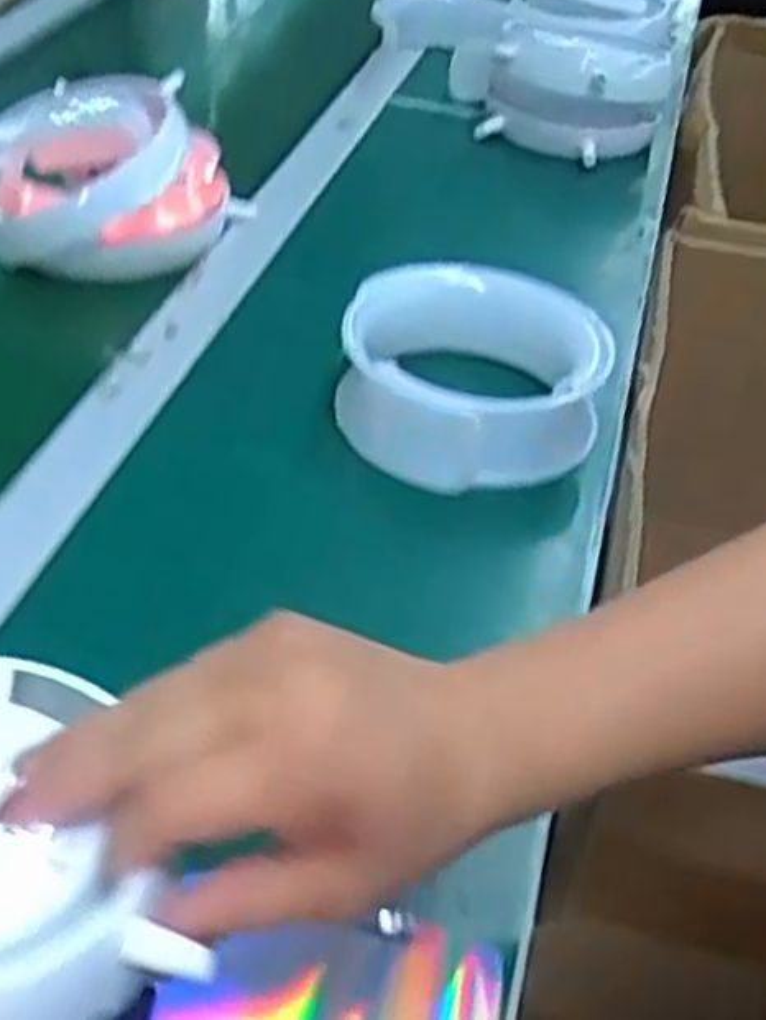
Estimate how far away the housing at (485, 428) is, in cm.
67.2
